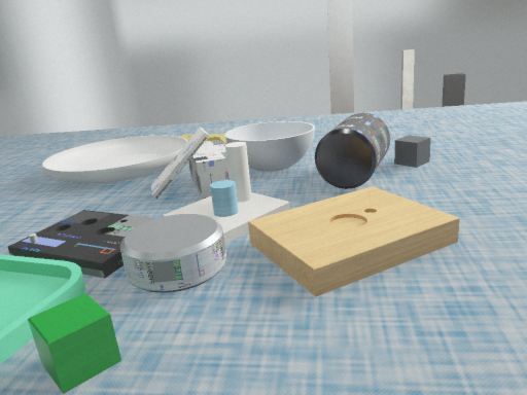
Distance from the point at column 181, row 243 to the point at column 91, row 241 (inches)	4.8
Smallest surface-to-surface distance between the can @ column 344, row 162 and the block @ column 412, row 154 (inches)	0.4
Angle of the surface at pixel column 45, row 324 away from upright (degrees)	90
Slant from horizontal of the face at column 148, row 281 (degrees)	90
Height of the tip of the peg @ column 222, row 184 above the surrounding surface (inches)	1.2
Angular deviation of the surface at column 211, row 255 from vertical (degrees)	0
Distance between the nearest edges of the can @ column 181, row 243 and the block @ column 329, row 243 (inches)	1.2
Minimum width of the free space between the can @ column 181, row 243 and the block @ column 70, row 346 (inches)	2.1
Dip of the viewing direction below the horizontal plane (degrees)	20
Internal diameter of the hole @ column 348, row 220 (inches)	1.3
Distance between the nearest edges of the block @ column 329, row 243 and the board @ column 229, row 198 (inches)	0.8
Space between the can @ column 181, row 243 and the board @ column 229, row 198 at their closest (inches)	0.2
